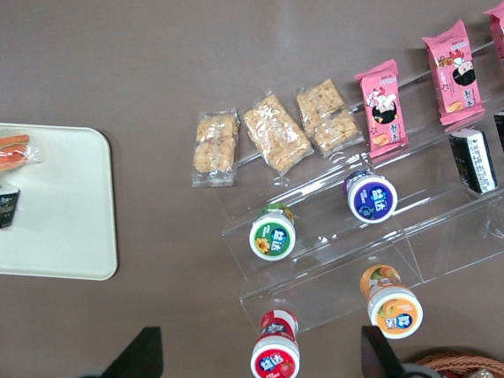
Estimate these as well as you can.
Is the blue-lidded bottle less broad than 3 centimetres?
Answer:
No.
Pretend the robot grabs the green gum and brings it to the blue-lidded bottle. Does the gripper carry it left or right in the frame?
Answer:
Right.
if the fingers only open to 8 centimetres, is the green gum too wide for them?
Answer:
No.
